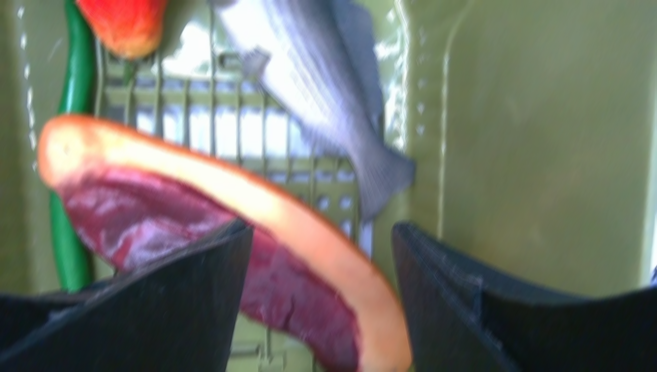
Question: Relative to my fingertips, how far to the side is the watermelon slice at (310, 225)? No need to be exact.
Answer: Approximately 7 millimeters to the left.

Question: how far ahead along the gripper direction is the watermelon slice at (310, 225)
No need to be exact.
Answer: Estimated 24 millimeters.

